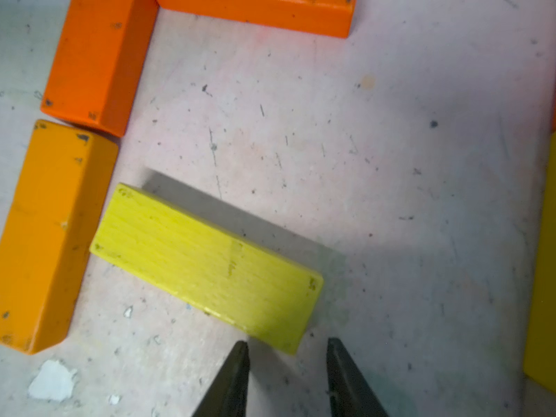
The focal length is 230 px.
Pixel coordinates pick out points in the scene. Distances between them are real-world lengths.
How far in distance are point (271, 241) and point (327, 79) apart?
0.071 m

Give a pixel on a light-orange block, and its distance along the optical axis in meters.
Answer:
(46, 235), 0.098 meters

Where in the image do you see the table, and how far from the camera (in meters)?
(414, 181), 0.097 meters

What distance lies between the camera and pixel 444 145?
97 millimetres

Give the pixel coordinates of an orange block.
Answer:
(99, 61)

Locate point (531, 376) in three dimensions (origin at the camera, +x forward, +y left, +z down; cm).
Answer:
(8.3, -9.4, 5.8)

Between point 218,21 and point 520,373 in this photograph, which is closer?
point 520,373

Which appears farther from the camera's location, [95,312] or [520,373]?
[95,312]

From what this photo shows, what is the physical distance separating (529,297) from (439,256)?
0.117 feet

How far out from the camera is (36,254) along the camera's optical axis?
97 mm

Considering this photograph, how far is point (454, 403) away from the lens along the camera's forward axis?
8.8 centimetres

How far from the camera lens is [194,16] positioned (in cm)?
11.4

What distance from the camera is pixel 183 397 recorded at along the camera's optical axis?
99mm

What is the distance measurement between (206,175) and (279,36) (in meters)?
0.068

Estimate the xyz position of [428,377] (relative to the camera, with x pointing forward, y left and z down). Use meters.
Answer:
(0.090, -0.060, 0.062)

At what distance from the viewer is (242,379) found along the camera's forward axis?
8.0 centimetres

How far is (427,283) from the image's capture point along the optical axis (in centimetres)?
9.3

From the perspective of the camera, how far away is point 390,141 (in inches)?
3.93

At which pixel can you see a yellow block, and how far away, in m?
(204, 267), 0.088 m

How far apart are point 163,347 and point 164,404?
0.073ft
